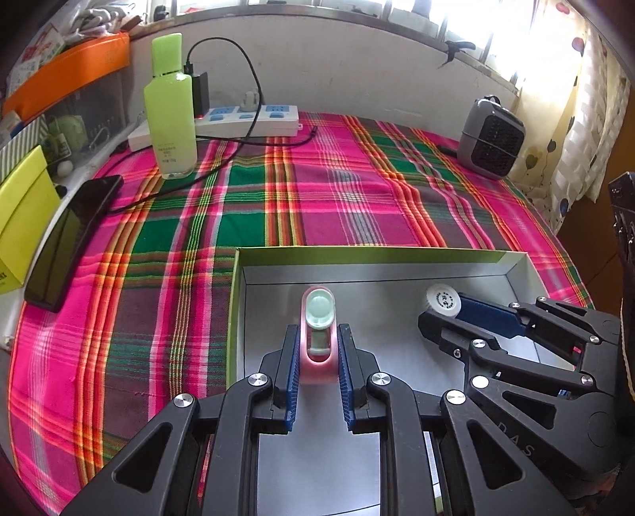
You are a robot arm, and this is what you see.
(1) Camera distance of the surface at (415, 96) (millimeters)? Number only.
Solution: 417
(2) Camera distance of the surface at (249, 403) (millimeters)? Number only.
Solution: 66
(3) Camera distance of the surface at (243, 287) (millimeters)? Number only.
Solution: 143
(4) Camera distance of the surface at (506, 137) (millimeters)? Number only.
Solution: 264
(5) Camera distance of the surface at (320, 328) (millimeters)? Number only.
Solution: 115
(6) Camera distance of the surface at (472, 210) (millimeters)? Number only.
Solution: 246
